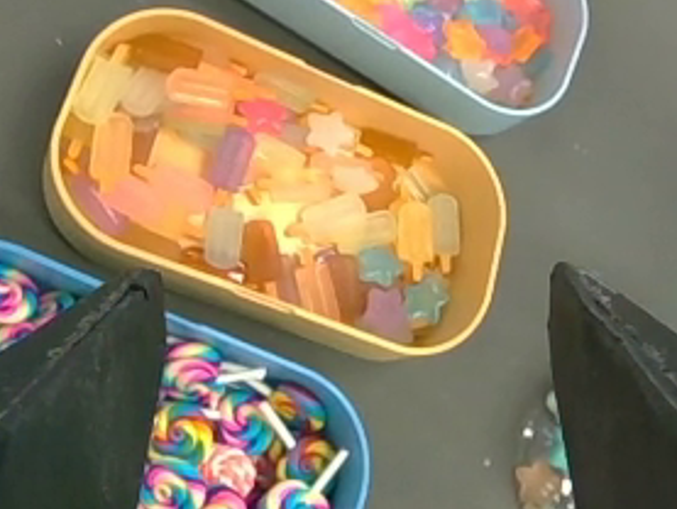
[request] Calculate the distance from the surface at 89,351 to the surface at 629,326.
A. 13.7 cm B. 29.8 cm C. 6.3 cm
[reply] C.
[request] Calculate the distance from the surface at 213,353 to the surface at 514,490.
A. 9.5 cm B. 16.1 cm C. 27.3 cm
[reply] B.
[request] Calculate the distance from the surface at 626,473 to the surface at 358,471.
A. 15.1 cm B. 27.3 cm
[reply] B.
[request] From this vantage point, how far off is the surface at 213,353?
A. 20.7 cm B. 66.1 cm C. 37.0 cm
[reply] C.
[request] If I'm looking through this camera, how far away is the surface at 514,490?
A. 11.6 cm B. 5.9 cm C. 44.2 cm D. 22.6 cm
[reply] C.
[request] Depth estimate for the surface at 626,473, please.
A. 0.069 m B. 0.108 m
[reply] B.
